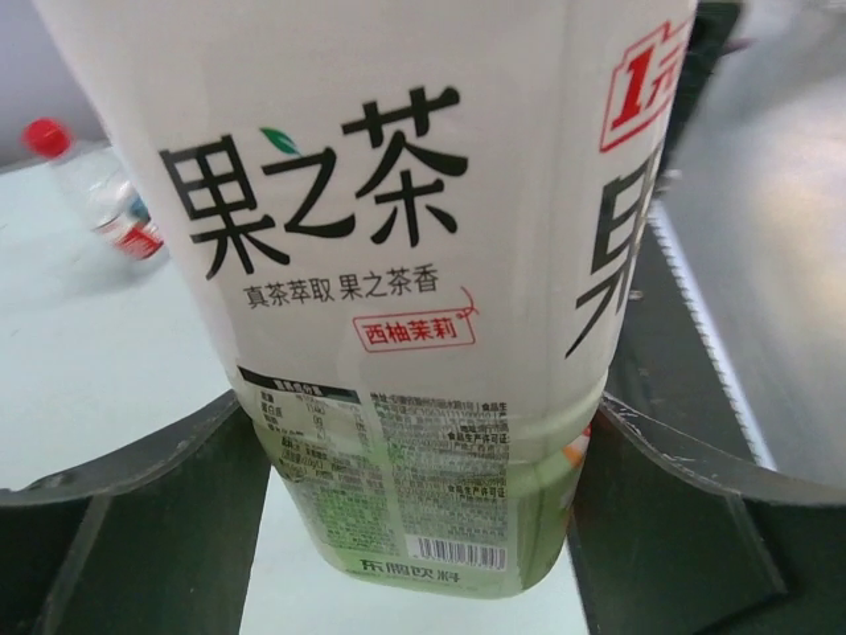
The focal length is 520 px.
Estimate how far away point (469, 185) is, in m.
0.065
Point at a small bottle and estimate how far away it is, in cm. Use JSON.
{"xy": [89, 172], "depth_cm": 46.6}
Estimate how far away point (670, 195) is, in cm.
49.2
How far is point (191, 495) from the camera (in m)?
0.090
